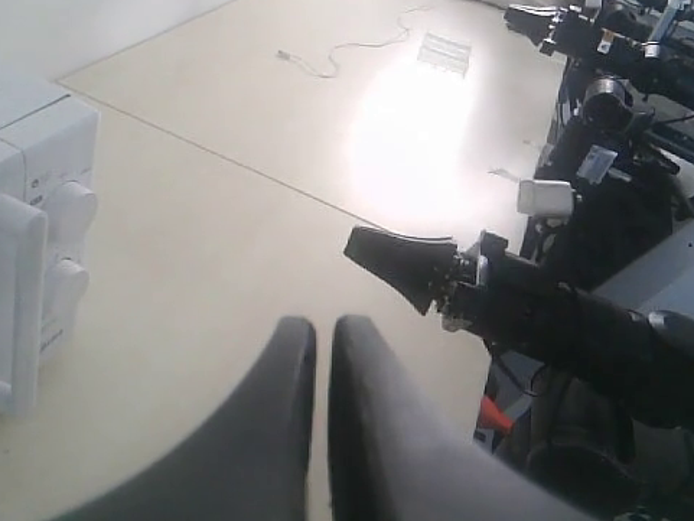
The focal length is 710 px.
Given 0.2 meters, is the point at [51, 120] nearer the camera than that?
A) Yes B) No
B
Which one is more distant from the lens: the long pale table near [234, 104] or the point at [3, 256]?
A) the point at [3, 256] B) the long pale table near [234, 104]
B
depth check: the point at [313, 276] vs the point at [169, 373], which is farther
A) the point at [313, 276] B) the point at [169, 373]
A
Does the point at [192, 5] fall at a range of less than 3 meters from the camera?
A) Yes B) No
A
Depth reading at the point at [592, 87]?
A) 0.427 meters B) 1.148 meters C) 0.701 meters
B
